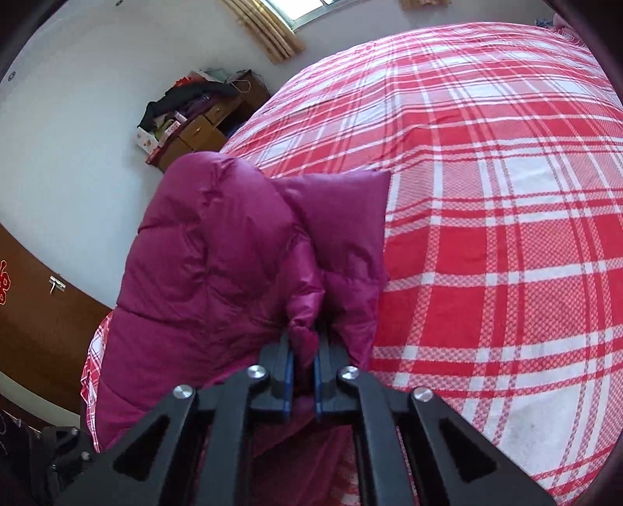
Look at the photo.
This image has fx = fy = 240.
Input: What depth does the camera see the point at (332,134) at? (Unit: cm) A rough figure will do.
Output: 26
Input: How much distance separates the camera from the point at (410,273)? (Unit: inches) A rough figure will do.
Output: 5
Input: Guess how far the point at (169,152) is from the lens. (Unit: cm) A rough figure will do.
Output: 156
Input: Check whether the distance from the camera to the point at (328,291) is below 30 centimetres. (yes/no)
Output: Yes
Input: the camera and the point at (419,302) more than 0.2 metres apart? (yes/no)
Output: No
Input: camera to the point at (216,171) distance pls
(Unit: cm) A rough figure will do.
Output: 13
